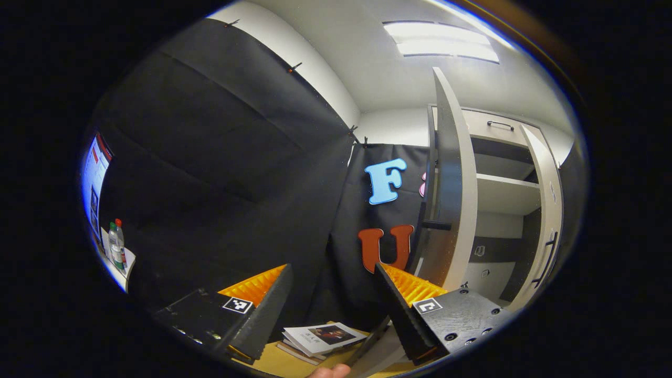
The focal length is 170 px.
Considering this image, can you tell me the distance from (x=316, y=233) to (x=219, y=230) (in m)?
0.469

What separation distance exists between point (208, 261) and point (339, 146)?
95.8 cm

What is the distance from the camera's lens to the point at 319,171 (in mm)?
850

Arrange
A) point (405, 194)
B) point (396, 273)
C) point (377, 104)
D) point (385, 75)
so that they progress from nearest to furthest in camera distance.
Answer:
point (396, 273) < point (405, 194) < point (385, 75) < point (377, 104)

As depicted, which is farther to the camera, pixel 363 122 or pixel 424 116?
pixel 363 122

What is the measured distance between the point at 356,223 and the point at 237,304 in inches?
29.14

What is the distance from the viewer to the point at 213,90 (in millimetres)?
352

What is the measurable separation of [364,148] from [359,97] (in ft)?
5.407

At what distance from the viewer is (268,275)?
0.113 metres

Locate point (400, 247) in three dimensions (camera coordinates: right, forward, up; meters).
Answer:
(0.266, 0.619, -0.260)

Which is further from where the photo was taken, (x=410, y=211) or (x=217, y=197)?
(x=410, y=211)

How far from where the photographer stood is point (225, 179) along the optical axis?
0.478m

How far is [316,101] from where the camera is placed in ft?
2.597

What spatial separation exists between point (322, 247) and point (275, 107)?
0.782 m

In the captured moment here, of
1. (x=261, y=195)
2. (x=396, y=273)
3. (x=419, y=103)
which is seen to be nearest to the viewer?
(x=396, y=273)

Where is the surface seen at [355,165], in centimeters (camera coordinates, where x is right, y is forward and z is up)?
(11.3, 95.0, 17.4)

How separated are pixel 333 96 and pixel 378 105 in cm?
79.2

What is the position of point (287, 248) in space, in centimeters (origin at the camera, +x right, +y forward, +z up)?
(-21.1, 67.6, -28.3)

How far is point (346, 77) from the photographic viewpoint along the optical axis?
1718 mm

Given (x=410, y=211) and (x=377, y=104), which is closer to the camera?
(x=410, y=211)

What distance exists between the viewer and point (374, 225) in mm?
731

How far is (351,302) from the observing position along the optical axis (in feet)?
1.924

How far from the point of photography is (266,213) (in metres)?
0.610
